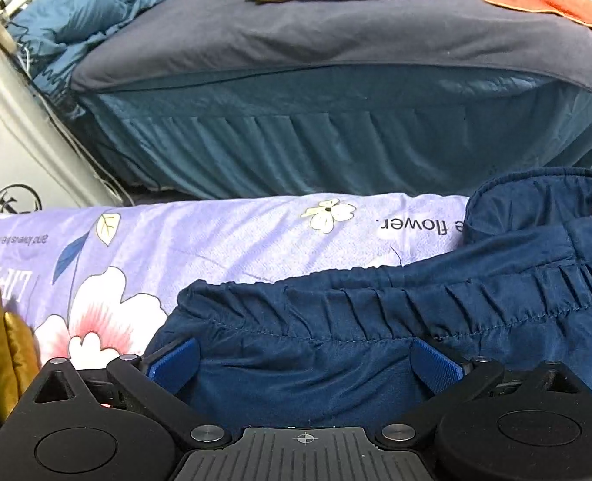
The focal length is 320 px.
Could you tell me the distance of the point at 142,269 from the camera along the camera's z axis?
240mm

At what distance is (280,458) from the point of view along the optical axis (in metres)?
0.053

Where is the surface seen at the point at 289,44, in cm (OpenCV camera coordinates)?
(-1.4, -34.5, 49.6)

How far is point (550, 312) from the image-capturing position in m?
0.125

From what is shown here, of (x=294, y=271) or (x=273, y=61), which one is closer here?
(x=294, y=271)

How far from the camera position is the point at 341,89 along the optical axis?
1.778 ft

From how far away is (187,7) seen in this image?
736mm

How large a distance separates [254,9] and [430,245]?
641 mm

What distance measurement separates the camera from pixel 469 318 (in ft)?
0.454

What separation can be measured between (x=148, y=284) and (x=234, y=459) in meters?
0.207

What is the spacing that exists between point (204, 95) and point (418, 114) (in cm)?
47.4

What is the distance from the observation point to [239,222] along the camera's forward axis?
0.251 metres

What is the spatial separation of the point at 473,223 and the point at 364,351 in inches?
4.32

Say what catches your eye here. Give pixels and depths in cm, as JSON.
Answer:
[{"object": "lilac flowered sheet", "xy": [212, 243], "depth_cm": 24.4}, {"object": "blue skirt", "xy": [319, 371], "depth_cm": 13.8}, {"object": "navy blue garment", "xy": [399, 325], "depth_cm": 14.6}]

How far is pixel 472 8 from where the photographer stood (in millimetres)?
358

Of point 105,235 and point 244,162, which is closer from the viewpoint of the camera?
point 105,235

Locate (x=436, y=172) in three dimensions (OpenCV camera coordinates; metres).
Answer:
(0.287, -0.142, 0.611)

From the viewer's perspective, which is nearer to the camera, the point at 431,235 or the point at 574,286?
the point at 574,286
